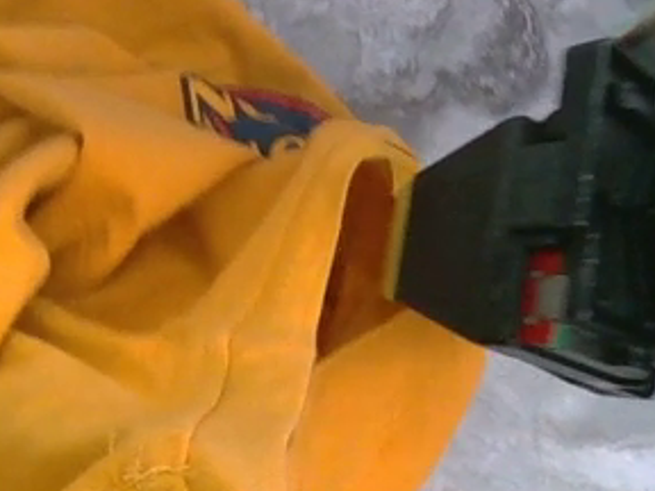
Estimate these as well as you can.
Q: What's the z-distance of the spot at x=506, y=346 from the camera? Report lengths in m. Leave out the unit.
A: 0.190
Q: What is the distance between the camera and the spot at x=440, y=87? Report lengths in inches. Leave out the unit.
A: 18.8
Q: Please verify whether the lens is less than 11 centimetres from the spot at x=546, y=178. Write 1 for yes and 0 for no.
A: 0
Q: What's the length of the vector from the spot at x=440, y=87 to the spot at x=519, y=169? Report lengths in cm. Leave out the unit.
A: 28.6
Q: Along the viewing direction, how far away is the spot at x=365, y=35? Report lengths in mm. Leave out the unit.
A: 462
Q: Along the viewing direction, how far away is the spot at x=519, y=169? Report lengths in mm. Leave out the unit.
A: 199
